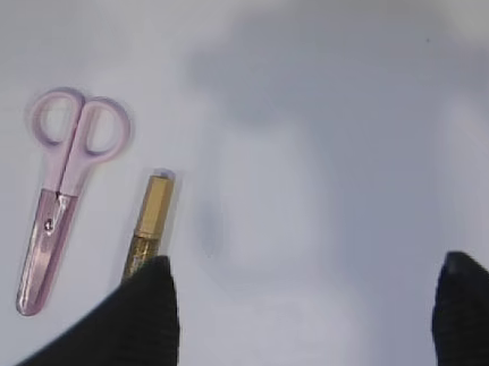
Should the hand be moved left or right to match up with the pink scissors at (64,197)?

Left

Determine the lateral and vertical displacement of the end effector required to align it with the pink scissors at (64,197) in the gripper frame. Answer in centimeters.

Left by 12.6 centimeters, down by 7.3 centimeters

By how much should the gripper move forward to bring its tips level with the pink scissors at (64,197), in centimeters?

16.8 centimeters

